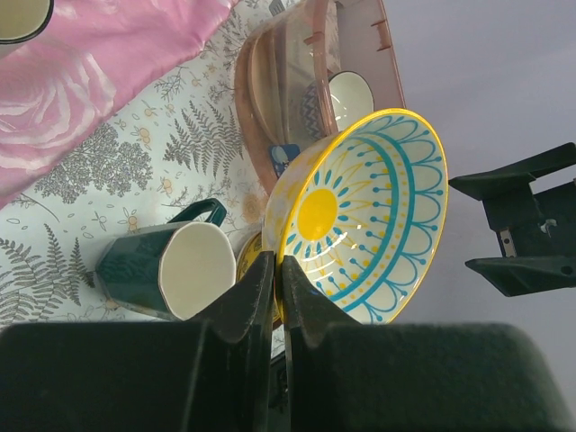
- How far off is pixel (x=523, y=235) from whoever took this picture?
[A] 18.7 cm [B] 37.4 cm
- B
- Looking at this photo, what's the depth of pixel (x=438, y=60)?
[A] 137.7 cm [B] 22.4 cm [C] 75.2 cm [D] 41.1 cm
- C
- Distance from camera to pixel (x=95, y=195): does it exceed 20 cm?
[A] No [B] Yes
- B
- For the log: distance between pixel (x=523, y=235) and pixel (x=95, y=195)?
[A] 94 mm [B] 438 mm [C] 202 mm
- B
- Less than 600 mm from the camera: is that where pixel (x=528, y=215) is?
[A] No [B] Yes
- B
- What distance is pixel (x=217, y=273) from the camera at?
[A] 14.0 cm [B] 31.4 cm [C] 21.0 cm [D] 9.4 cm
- B
